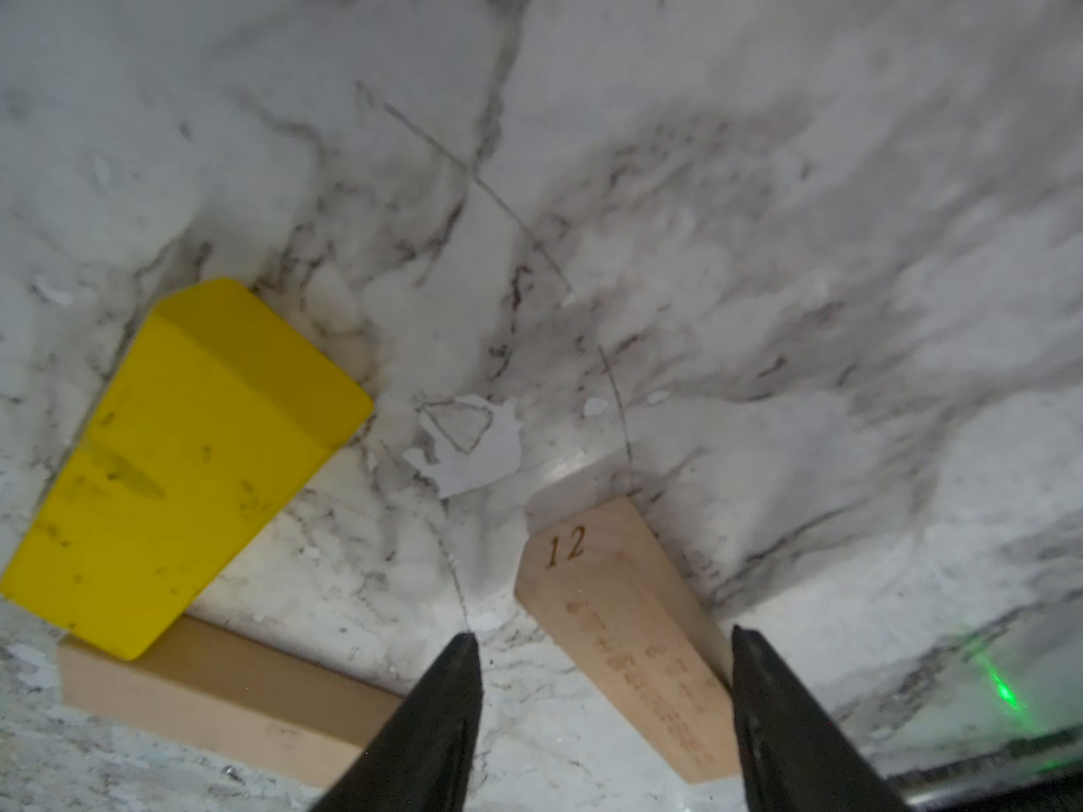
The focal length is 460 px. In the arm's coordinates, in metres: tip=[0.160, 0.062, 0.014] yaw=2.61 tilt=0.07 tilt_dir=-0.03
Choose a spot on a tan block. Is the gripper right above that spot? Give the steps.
Tan block: pixel (634, 654)
Spot straight below the gripper: (600, 608)
Offset right in the picture: about 0.008 m
Offset up in the picture: about 0.007 m (measured in the arm's xy plane; from this camera angle, the point appears below the landing spot)
Picture right, in the arm's axes = (cos(yaw), sin(yaw)) = (cos(2.61), sin(2.61)) = (-0.862, 0.507)
Picture up, in the arm's axes = (-sin(yaw), cos(yaw)) = (-0.507, -0.862)
Move = offset right * picture right + offset up * picture up = 0.008 * (-0.862, 0.507) + 0.007 * (-0.507, -0.862) = (-0.010, -0.002) m
Goal = tip + move = (0.160, 0.062) + (-0.010, -0.002) = (0.150, 0.060) m
Distance to move = sqrt((-0.010)^2 + (-0.002)^2) = 0.010 m
Lined up (within 0.02 m)? 0.010 < 0.02, so yes
